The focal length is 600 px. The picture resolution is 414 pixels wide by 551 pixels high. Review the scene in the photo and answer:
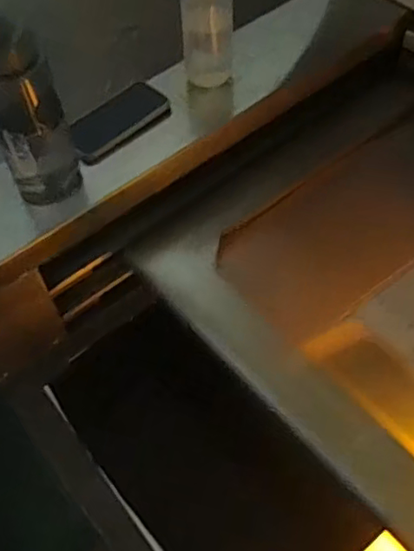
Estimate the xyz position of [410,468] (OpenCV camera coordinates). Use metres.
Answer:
(0.236, 0.225, 0.705)

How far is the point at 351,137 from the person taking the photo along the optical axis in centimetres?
108.0

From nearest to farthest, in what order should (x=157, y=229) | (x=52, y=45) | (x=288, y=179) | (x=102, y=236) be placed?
(x=102, y=236), (x=157, y=229), (x=288, y=179), (x=52, y=45)

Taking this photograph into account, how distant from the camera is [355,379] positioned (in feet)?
2.545

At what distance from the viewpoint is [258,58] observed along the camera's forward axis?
3.567 ft

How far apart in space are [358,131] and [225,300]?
0.428 meters

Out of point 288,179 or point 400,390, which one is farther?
point 288,179

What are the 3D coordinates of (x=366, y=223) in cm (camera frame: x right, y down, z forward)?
(29.0, -9.4, 111.7)

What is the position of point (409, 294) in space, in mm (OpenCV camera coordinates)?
(282, 28, 856)

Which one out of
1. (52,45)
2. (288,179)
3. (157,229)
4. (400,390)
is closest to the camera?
(400,390)

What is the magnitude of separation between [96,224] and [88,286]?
0.126m

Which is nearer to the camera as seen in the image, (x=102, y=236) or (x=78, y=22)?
(x=102, y=236)

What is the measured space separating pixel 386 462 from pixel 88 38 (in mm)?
968

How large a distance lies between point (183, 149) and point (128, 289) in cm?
25.1

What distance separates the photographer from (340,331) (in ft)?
2.648

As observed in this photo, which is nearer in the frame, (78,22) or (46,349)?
(46,349)

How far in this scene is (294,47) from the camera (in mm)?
1111

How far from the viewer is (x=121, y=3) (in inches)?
47.03

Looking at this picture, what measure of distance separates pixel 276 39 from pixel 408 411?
68.9 centimetres

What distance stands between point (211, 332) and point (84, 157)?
30.3 centimetres

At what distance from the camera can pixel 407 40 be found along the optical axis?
3.369ft

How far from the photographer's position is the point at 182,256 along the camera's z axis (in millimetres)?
847

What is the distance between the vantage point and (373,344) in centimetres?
80.0
